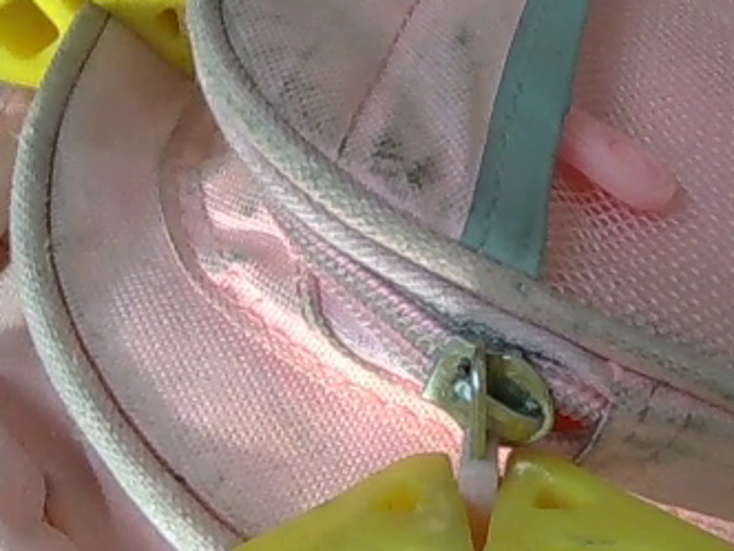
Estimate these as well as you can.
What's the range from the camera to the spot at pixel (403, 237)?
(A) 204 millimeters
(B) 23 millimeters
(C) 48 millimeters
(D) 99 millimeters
(D) 99 millimeters
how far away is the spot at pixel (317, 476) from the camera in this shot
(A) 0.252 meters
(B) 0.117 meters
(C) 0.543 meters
(B) 0.117 meters
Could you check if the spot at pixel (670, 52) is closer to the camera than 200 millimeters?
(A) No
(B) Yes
(B) Yes
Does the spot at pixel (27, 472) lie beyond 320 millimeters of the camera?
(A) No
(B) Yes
(A) No
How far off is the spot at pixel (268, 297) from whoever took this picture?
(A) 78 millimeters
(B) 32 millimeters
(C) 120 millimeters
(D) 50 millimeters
(C) 120 millimeters
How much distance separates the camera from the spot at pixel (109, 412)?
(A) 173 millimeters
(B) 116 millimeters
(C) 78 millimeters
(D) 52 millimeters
(B) 116 millimeters
